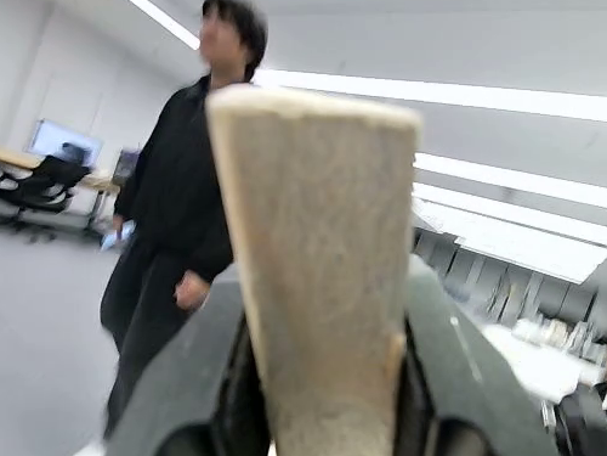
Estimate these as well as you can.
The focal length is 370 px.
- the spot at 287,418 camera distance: 64 millimeters
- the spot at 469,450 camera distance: 50 millimeters
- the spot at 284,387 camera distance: 62 millimeters
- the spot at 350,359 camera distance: 60 millimeters
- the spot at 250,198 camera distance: 53 millimeters
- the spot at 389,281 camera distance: 57 millimeters
